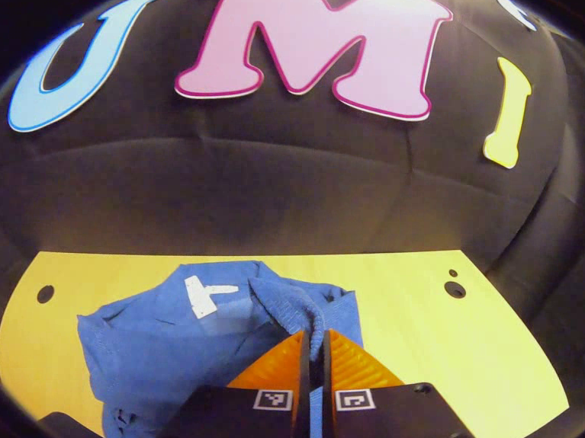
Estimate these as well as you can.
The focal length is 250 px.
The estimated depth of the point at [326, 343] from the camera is 11.3 centimeters.
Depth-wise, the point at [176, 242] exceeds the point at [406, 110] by 11.8 centimeters.
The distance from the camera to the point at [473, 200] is 39.8 centimeters.
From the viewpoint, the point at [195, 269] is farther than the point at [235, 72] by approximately 13.4 centimeters.
